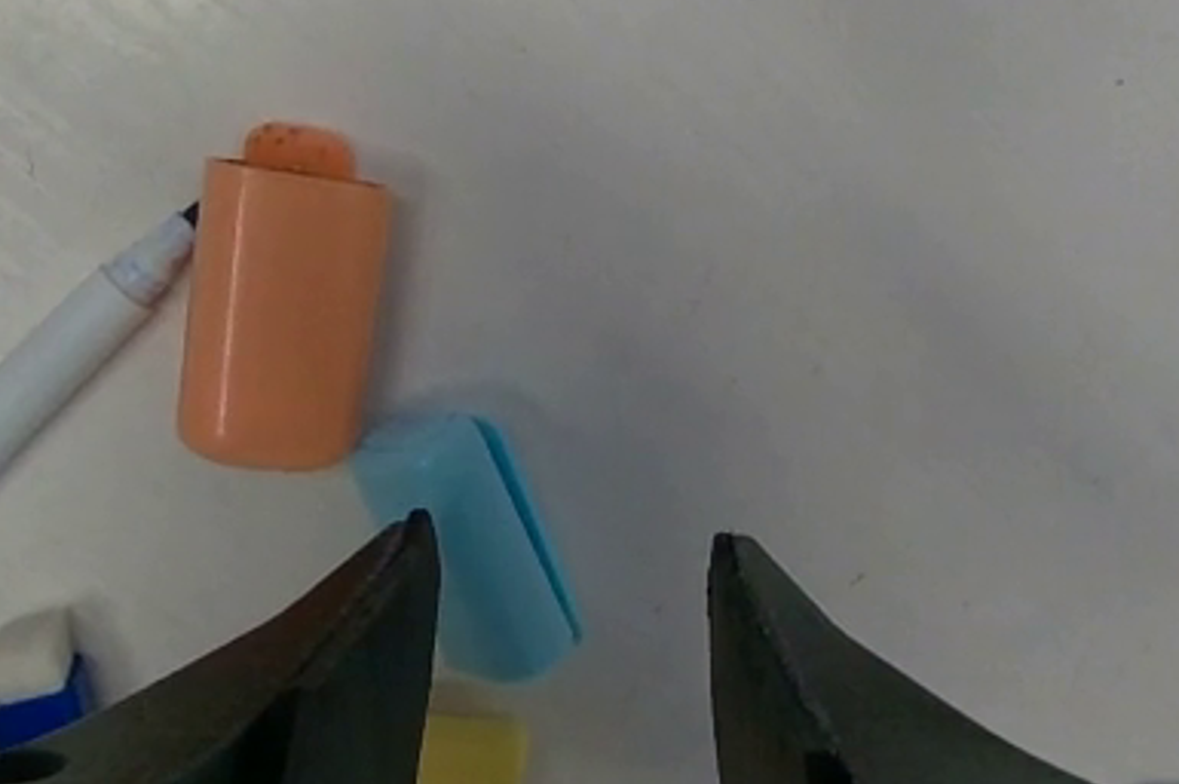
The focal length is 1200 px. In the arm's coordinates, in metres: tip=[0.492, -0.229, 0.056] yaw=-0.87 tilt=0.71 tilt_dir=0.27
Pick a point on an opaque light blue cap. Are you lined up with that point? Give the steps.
Opaque light blue cap: at (512, 620)
Spot straight below the gripper: (524, 499)
Offset right in the image ~ -0.003 m
Offset up in the image ~ -0.017 m
Image right, in the arm's axes = (cos(yaw), sin(yaw)) = (cos(-0.87), sin(-0.87)) = (0.645, -0.764)
Image up, in the arm's axes = (-sin(yaw), cos(yaw)) = (0.764, 0.645)
Move = offset right * image right + offset up * image up = -0.003 * (0.645, -0.764) + (-0.017) * (0.764, 0.645) = (-0.015, -0.009) m
New position = tip + move = (0.492, -0.229) + (-0.015, -0.009) = (0.477, -0.238) m
Length of the move = sqrt((-0.015)**2 + (-0.009)**2) = 0.017 m
Lined up (within 0.02 m)? 0.017 < 0.02, so yes
